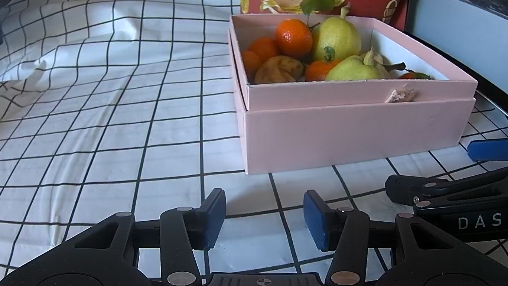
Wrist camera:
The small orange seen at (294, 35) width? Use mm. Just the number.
39

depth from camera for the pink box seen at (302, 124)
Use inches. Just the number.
6.7

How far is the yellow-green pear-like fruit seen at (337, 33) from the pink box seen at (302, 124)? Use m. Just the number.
0.167

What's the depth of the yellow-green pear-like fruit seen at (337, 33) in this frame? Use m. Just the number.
0.288

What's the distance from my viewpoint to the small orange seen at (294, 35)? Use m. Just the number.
0.288

